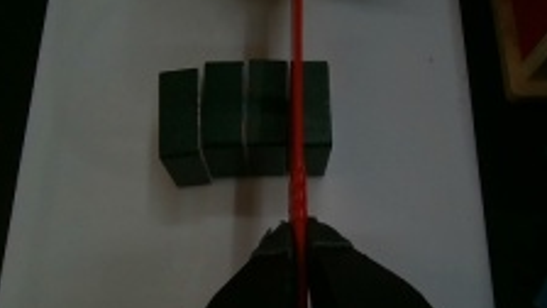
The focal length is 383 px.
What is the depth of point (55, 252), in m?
0.214
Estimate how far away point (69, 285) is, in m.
0.210
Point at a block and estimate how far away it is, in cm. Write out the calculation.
Pixel: (176, 125)
Edge pixels: (159, 131), (195, 126)
Span in the image = √((195 - 159)² + (131 - 126)²) = 36 px
Actual span ≈ 1.8 cm
Depth = focal length · actual span / span in the image = 383 · 1.8 / 36 = 19.1 cm
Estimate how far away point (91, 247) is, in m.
0.215
